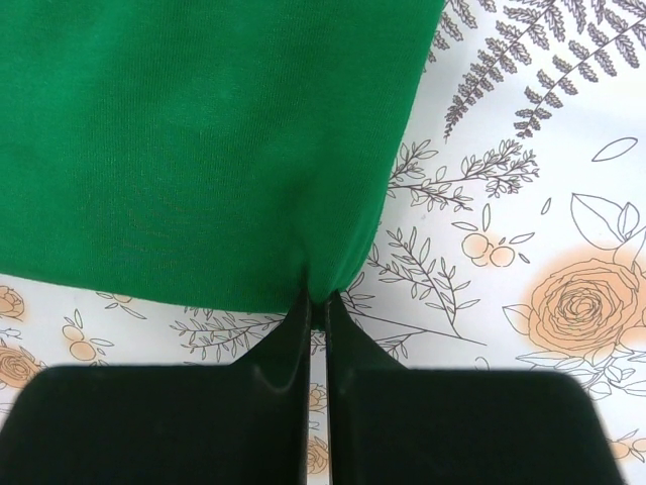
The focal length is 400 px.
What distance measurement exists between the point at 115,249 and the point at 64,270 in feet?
0.08

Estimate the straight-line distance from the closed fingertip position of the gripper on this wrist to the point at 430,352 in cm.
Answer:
5.1

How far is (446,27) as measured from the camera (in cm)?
11.0

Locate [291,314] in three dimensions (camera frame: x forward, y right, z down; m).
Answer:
(0.116, -0.009, 0.020)

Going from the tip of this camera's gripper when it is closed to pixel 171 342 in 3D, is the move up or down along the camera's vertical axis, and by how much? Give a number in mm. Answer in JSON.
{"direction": "down", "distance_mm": 22}

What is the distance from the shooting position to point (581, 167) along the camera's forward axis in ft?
0.40

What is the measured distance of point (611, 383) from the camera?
0.16 metres

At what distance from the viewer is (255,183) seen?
0.419 ft

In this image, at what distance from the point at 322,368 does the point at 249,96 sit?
0.08 meters

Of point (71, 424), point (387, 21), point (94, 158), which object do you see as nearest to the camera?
point (71, 424)

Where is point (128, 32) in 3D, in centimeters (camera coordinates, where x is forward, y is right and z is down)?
(10.7, -5.3, -5.8)

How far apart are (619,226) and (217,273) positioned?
0.14 metres

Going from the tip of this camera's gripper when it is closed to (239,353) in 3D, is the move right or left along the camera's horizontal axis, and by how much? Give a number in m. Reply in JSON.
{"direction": "left", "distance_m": 0.034}

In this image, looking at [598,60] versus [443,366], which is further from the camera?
[443,366]

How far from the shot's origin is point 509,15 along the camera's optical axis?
0.11 metres

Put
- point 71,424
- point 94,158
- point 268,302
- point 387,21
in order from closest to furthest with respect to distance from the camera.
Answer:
point 71,424
point 387,21
point 94,158
point 268,302

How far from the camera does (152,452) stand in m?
0.03

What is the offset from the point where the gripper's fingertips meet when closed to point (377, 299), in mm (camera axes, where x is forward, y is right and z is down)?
(2, 22, 1)

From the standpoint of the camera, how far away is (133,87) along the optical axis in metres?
0.11

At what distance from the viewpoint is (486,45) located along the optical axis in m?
0.11

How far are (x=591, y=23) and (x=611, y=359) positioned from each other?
120mm

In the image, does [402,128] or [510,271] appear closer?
[402,128]

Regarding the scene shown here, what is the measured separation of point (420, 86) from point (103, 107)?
0.10m

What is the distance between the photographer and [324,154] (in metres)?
0.12

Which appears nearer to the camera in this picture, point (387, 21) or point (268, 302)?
point (387, 21)

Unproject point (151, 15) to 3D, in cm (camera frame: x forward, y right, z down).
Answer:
(10.5, -4.6, -6.2)

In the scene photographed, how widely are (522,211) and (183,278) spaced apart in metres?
0.12
